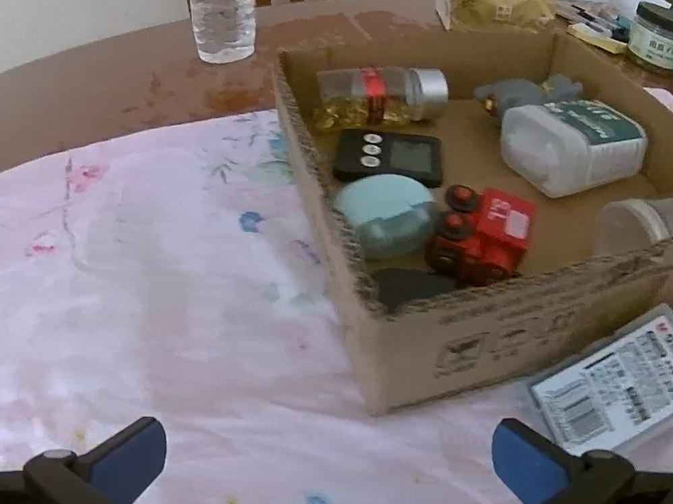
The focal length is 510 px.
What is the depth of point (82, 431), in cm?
21.4
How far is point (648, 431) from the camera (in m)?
0.186
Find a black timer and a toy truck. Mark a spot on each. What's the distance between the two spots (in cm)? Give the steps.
Black timer: pixel (389, 157), depth ~ 30.6 cm
Toy truck: pixel (484, 234), depth ~ 23.6 cm
Offset in the image plane ~ 6.9 cm
Depth offset = 30.6 - 23.6 = 7.0 cm
Total distance = sqrt(offset in the image plane**2 + depth offset**2) = sqrt(6.9**2 + 7.0**2) = 9.8 cm
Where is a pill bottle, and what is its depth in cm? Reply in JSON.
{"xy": [383, 96], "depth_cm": 31.4}
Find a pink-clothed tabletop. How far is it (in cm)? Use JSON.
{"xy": [99, 282], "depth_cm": 27.3}
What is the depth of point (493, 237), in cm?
23.5
